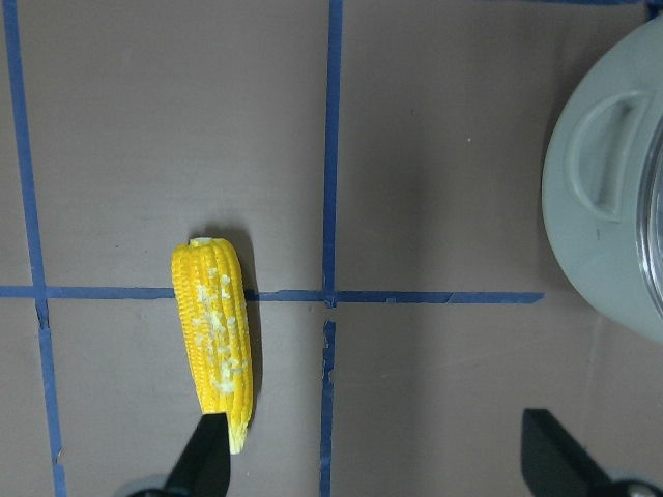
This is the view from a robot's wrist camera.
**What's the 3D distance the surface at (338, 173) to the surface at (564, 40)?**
Best guess: 20.0 centimeters.

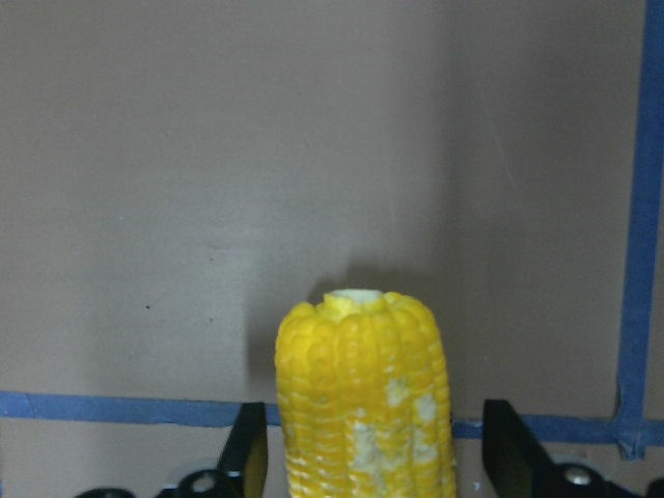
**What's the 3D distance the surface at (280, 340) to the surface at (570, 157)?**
Best guess: 11.2 centimeters.

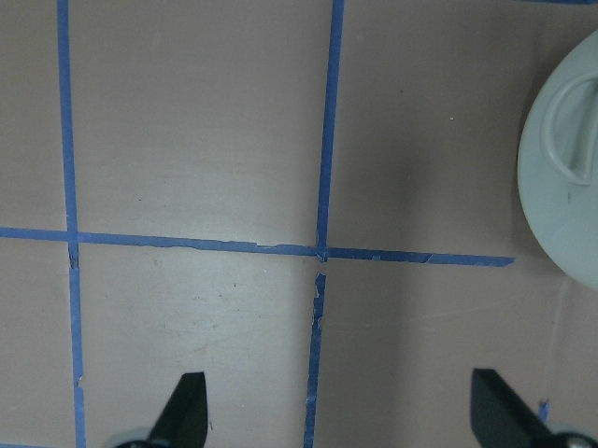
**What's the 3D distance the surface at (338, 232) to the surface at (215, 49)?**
Best guess: 19.6 centimeters.

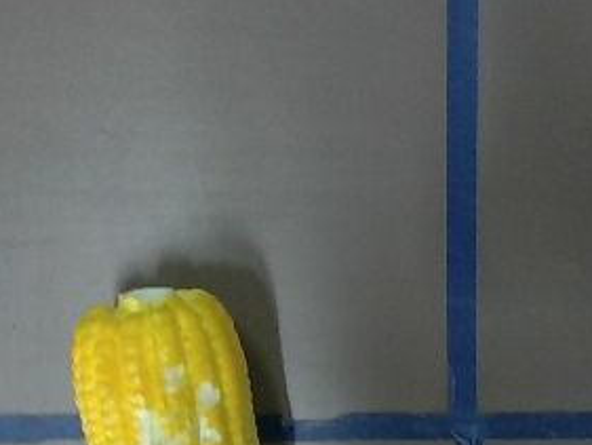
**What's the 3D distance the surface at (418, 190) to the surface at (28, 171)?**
Best guess: 11.5 centimeters.

